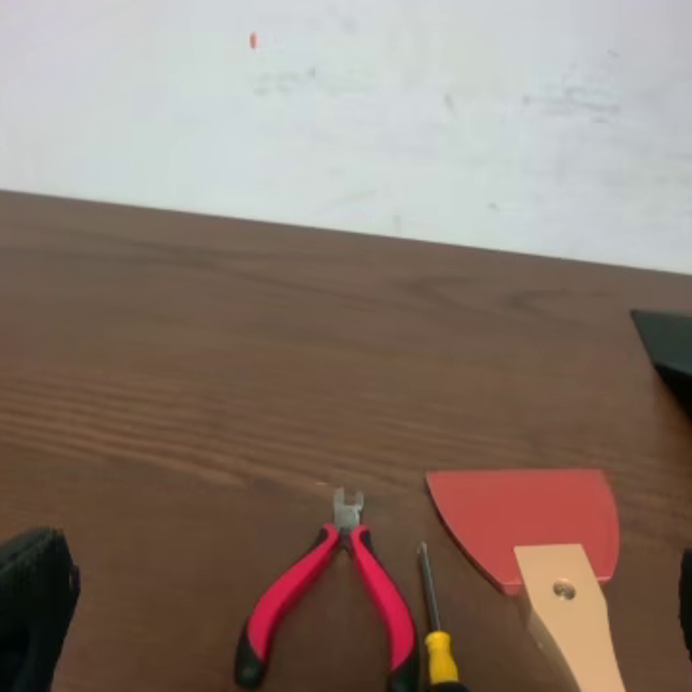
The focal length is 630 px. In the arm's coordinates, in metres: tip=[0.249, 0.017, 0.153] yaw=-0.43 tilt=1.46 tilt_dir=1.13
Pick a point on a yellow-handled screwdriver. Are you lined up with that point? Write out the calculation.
Yellow-handled screwdriver: pixel (439, 644)
Spot straight below the gripper: below the image
Error right in the image ≈ 0.036 m
Error up in the image ≈ 0.086 m
Image right, in the arm's axes = (cos(yaw), sin(yaw)) = (cos(-0.43), sin(-0.43)) = (0.909, -0.417)
Image up, in the arm's axes = (-sin(yaw), cos(yaw)) = (0.417, 0.909)
Move = error right · image right + error up · image up = 0.036 · (0.909, -0.417) + 0.086 · (0.417, 0.909) = (0.069, 0.063) m
Goal = tip + move = (0.249, 0.017) + (0.069, 0.063) = (0.318, 0.080) m
Distance to move = √(0.069² + 0.063²) = 0.093 m
Lined up (within 0.02 m)? 0.093 ≥ 0.02, so no
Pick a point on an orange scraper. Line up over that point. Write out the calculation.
Orange scraper: pixel (527, 519)
Spot straight below the gripper: below the image
Error right in the image ≈ 0.083 m
Error up in the image ≈ 0.154 m
Image right, in the arm's axes = (cos(yaw), sin(yaw)) = (cos(-0.43), sin(-0.43)) = (0.909, -0.417)
Image up, in the arm's axes = (-sin(yaw), cos(yaw)) = (0.417, 0.909)
Move = error right · image right + error up · image up = 0.083 · (0.909, -0.417) + 0.154 · (0.417, 0.909) = (0.140, 0.105) m
Goal = tip + move = (0.249, 0.017) + (0.140, 0.105) = (0.389, 0.122) m
Distance to move = √(0.140² + 0.105²) = 0.175 m
Lined up before the move (within 0.02 m)? 0.175 ≥ 0.02, so no
